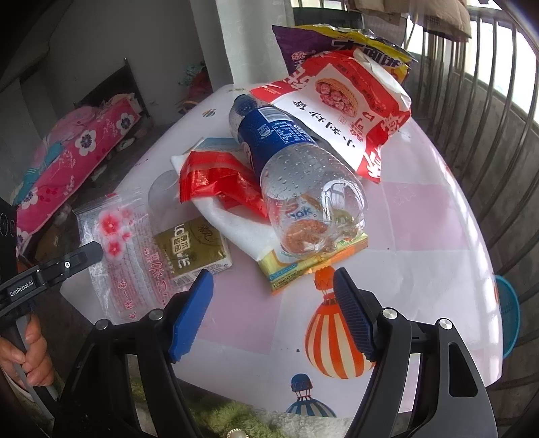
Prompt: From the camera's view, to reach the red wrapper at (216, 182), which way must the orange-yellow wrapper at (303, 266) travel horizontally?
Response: left

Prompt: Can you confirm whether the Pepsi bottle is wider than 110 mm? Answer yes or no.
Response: no

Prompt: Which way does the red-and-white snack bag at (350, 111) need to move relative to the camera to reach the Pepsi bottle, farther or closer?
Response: closer

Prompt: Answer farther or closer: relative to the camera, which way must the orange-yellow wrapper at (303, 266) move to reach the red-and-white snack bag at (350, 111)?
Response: farther

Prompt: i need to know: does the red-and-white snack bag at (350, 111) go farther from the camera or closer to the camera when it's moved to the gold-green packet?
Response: closer

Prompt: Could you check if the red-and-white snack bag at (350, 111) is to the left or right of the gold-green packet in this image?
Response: right

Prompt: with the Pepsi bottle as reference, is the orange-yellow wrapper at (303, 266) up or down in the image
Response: down

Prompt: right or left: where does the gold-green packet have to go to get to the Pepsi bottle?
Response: right

